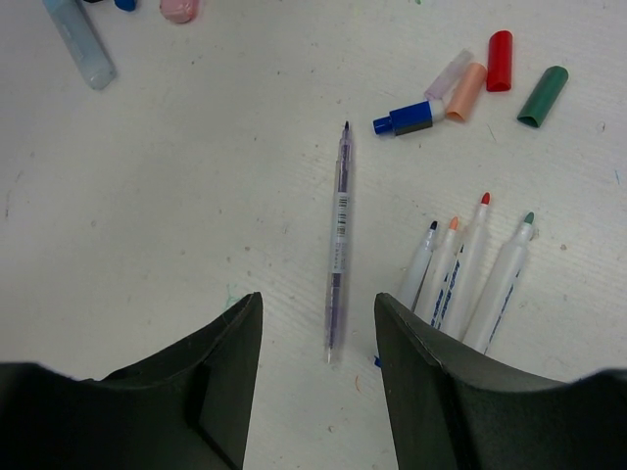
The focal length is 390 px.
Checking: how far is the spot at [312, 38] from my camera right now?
25.3 cm
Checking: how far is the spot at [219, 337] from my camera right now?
9.8 cm
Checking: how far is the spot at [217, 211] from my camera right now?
26.3 cm
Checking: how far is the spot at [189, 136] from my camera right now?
27.4 cm
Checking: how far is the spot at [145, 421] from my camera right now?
5.2 cm
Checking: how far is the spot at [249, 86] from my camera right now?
26.4 cm
